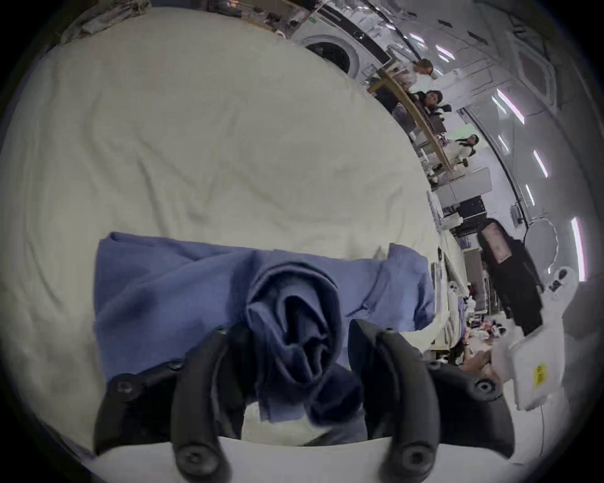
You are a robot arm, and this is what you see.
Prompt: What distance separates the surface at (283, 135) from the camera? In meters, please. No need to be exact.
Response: 0.20 meters

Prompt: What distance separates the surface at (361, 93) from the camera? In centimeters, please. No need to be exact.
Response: 56 centimeters

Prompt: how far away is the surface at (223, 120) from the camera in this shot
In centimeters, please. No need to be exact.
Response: 16 centimeters

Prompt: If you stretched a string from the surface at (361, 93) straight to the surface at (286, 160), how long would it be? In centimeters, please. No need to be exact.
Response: 70 centimeters

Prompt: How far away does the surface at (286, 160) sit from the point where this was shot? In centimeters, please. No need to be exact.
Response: 20 centimeters

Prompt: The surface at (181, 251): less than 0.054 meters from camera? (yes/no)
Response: no

